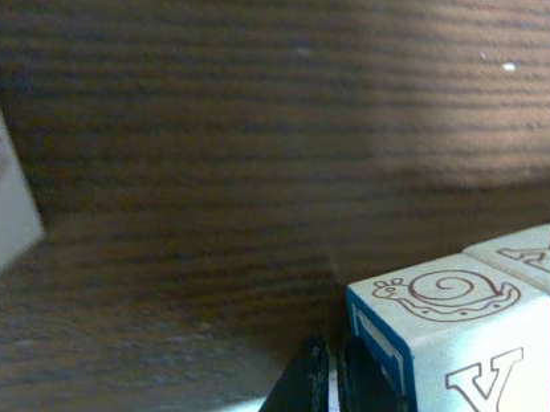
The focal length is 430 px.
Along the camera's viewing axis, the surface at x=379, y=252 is 4 inches out.
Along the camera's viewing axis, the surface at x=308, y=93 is 3 inches out.
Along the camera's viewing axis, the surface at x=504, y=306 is 3 inches out.
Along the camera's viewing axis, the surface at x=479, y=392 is 3 inches out.
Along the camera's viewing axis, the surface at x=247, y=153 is 3 inches out.
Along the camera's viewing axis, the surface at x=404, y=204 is 4 inches out.
